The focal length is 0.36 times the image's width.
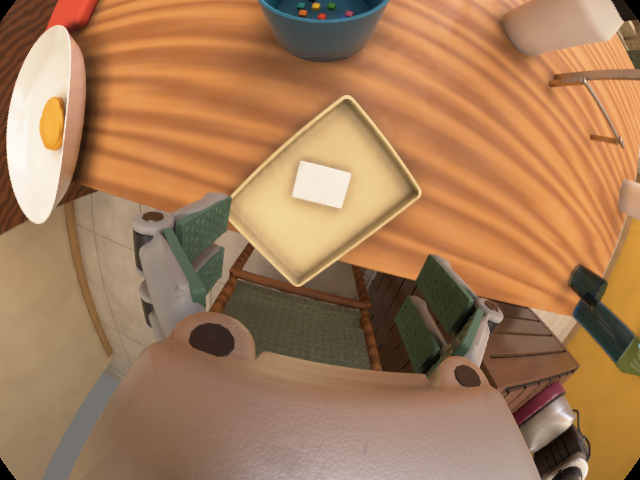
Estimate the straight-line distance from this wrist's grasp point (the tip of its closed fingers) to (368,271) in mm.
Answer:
929

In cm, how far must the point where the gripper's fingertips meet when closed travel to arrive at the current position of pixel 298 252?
14.7

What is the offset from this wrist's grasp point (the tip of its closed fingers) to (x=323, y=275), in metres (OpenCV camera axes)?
(0.016, 0.161, 1.018)

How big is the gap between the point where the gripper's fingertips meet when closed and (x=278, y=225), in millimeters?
144

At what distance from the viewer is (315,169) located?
22.9 centimetres

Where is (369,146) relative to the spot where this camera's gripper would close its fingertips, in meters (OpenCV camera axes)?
(0.050, -0.112, 0.097)

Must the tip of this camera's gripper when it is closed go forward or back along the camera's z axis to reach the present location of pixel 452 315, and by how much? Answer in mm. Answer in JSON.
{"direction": "back", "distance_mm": 38}

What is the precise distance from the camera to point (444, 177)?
0.784 feet

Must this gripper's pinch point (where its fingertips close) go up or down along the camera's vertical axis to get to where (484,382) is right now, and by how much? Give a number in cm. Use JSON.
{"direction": "down", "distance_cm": 2.0}

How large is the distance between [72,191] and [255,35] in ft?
3.727

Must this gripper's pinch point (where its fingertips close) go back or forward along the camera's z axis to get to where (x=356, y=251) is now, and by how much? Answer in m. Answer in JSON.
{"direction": "forward", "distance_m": 0.148}

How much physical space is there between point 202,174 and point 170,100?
0.106 meters

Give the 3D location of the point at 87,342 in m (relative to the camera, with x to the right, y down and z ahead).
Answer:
(-2.134, 0.941, 1.221)

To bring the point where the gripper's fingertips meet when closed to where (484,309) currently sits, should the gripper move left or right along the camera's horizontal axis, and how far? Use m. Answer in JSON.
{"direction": "right", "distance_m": 0.066}

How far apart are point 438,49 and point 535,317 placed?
32.93 inches

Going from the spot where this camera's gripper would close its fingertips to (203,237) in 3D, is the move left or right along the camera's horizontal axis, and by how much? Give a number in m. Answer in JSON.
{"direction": "left", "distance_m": 0.052}

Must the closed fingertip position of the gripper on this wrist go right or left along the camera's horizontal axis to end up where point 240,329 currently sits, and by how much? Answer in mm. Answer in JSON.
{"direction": "left", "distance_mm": 17}

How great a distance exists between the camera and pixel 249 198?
0.248m

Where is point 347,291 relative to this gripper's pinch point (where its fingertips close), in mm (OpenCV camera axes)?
(141, 252, 1055)

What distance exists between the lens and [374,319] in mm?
827
